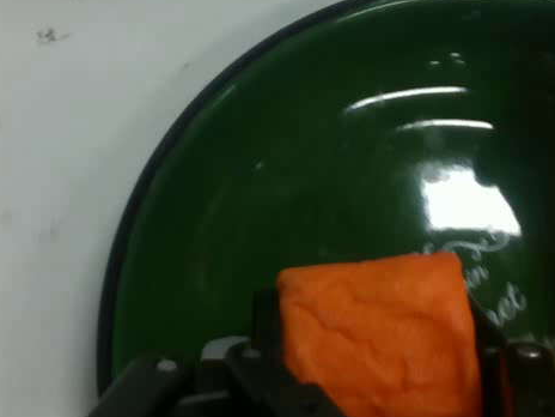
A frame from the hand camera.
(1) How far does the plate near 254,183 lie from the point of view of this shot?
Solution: approximately 0.240 m
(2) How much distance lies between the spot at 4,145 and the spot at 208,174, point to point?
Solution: approximately 0.078 m
